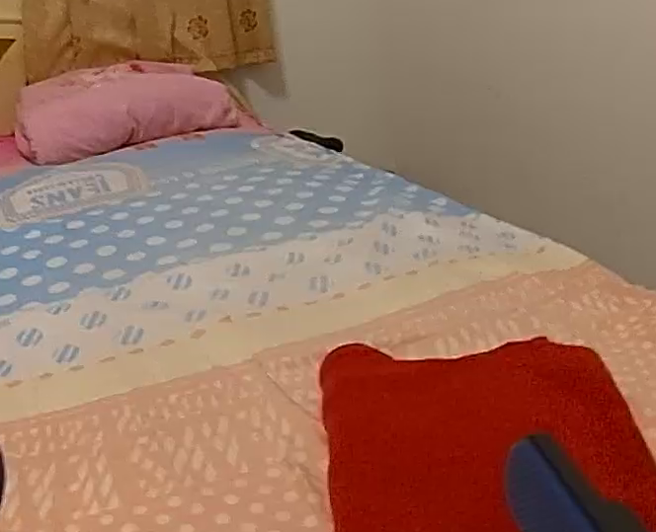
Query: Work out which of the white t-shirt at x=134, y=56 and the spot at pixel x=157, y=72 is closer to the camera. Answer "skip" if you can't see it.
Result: skip
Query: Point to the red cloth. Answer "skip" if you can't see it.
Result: x=474, y=497
